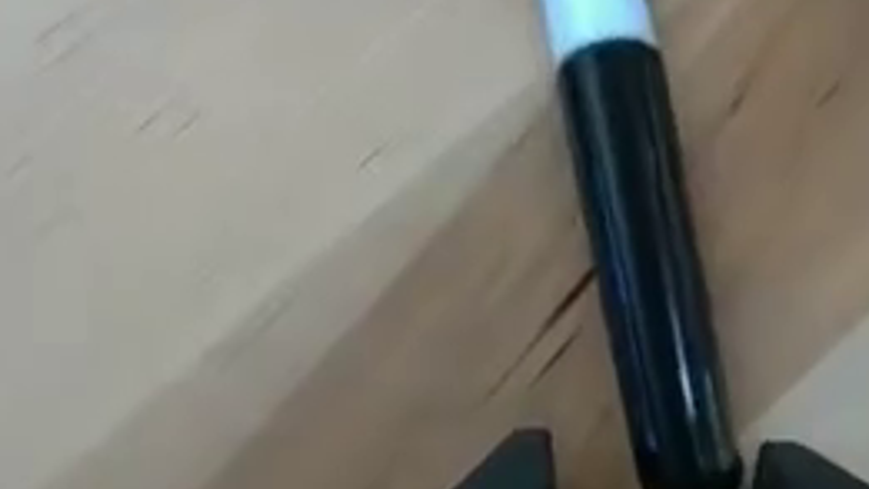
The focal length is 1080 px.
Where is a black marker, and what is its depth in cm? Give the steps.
Position in the image: (600, 21)
Endpoints: (566, 110), (667, 90)
Size in pixels = √((667 − 566)² + (110 − 90)²) = 103 px
Physical size ≈ 1.0 cm
Depth = focal length × physical size ÷ size in pixels = 1080 × 1.0 ÷ 103 = 10.5 cm
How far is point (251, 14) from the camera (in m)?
0.112
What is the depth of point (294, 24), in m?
0.112
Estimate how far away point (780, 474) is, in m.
0.098
